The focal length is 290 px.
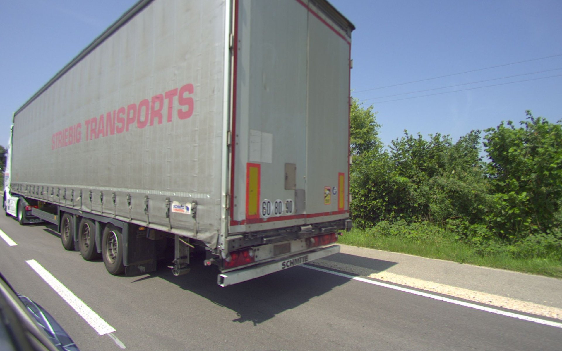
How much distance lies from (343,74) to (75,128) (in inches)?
236

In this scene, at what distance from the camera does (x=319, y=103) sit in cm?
209

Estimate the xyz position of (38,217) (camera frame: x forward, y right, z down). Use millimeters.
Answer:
(8572, -6987, 1232)

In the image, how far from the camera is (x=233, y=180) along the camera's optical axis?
258cm

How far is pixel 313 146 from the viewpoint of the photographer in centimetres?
213

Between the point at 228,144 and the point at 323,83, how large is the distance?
3.67ft

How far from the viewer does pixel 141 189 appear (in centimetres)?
385

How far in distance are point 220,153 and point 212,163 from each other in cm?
14

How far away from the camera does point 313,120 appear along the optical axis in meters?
2.15

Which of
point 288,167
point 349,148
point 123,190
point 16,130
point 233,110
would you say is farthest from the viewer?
point 16,130

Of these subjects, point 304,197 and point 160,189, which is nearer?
point 304,197

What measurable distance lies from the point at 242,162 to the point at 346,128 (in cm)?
108

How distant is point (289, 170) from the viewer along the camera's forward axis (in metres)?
2.28

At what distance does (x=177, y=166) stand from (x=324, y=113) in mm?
1847

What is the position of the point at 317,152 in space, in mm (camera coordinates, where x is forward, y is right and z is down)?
(2099, 296, -156)

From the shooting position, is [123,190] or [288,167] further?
[123,190]

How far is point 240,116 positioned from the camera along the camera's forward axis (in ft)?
8.87

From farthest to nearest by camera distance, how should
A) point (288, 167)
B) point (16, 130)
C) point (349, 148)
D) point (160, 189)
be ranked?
1. point (16, 130)
2. point (160, 189)
3. point (288, 167)
4. point (349, 148)

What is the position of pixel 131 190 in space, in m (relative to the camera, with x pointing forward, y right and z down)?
(3.99, -1.98, 0.21)

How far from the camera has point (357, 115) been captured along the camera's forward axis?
1908 mm

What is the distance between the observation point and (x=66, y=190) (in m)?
6.14

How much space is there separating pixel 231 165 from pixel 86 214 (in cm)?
613
